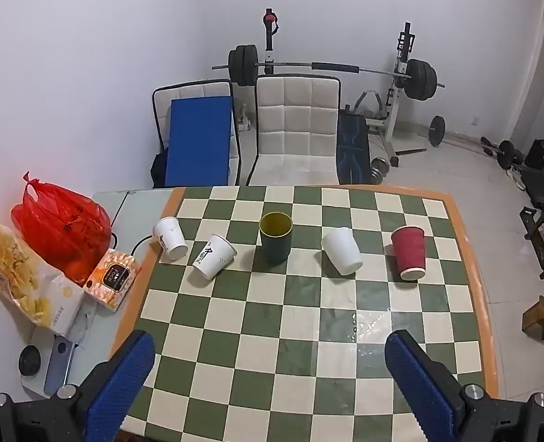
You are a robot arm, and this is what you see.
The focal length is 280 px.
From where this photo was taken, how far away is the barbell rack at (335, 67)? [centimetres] I'd say 173.7 cm.
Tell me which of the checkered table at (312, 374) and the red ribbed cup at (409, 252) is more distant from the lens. That would be the red ribbed cup.
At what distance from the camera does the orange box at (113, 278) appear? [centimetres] Somewhere near 56.2 cm.
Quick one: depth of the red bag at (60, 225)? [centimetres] Estimated at 53.4 cm.
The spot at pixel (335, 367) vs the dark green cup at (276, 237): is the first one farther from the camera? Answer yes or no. no
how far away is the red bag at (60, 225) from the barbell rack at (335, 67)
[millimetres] Roughly 1875 mm in a straight line.
